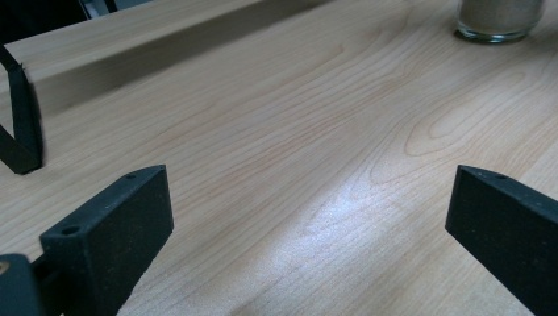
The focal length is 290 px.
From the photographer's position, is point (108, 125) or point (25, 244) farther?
point (108, 125)

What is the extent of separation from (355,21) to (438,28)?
125 mm

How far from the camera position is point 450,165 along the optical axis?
0.24 m

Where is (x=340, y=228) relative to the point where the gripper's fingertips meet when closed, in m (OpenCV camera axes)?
(0.034, 0.043, 0.093)

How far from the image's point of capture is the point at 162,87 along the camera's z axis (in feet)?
1.25

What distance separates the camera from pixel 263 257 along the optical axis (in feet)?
0.65

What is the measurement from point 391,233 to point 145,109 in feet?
0.99

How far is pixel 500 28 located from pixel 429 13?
14.7 cm

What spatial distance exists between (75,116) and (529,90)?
1.691 feet

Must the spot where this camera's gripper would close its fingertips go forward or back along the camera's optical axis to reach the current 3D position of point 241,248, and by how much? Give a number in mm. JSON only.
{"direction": "forward", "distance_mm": 90}

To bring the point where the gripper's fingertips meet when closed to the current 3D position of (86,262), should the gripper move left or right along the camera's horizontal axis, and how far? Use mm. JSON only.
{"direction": "left", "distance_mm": 51}

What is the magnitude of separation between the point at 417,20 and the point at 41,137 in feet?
1.78

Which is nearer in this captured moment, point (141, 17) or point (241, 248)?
point (241, 248)

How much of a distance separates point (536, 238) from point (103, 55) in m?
0.58

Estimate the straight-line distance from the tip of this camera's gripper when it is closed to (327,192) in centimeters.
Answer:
12.2

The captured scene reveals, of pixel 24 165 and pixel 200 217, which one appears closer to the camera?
pixel 200 217

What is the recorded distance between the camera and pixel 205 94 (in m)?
0.36

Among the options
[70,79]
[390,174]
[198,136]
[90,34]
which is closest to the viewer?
[390,174]

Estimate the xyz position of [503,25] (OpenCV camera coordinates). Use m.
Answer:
(0.267, -0.158, 0.338)

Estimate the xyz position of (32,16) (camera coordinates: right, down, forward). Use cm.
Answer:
(-77.1, -44.4, 88.8)

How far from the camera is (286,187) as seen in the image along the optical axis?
0.24m

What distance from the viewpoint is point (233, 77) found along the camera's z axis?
0.38 meters

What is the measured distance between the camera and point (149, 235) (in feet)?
0.27

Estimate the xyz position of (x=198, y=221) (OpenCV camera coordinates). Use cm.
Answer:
(-6.3, 4.9, 22.3)

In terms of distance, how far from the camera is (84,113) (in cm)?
35.2

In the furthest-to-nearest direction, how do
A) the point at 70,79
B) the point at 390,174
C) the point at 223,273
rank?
the point at 70,79, the point at 390,174, the point at 223,273

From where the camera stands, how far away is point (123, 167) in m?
0.28
